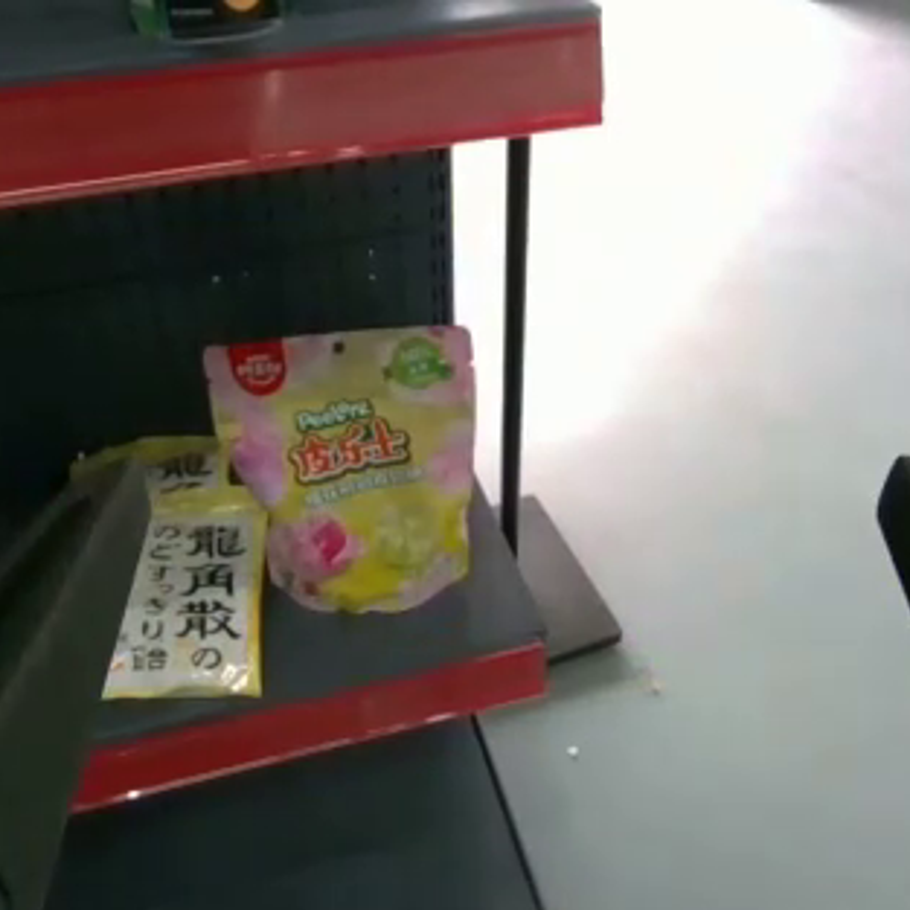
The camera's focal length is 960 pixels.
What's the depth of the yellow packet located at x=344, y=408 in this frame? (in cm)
62.1cm

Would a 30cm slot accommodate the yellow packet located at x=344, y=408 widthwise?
Yes

